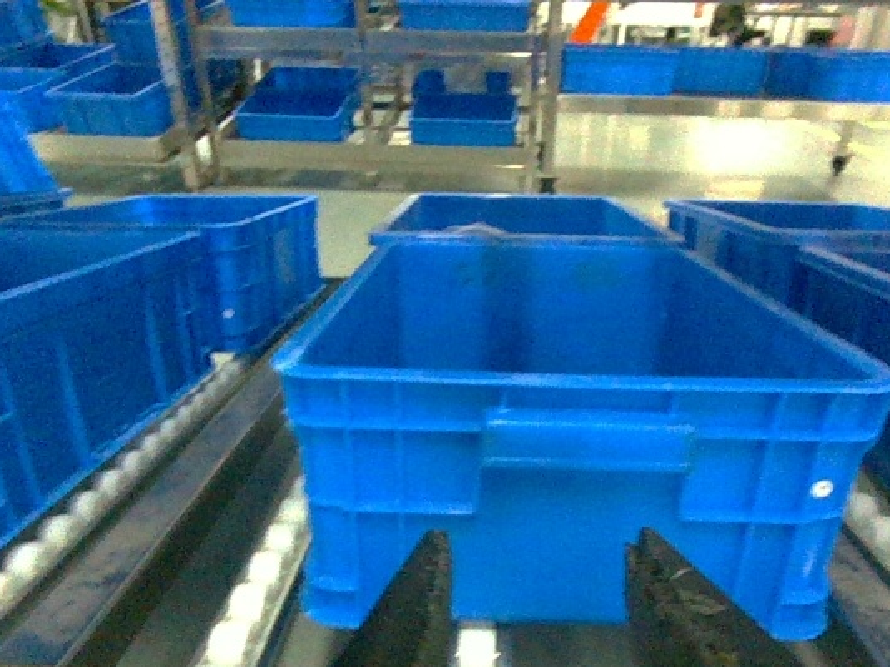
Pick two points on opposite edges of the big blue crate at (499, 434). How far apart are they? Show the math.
Real size ~ 29.8 cm
Edges: (295, 429), (870, 445)
Apparent size = sqrt((870 - 295)**2 + (445 - 429)**2) = 575 px
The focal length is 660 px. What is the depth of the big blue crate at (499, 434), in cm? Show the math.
Depth = focal length * real size / apparent size = 660 * 29.8 / 575 = 34.2 cm
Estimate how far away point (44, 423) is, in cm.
50.4
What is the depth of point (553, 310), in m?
0.741
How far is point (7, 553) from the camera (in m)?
0.493
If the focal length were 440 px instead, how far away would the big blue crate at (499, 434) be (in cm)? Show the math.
Depth = focal length * real size / apparent size = 440 * 29.8 / 575 = 22.8 cm
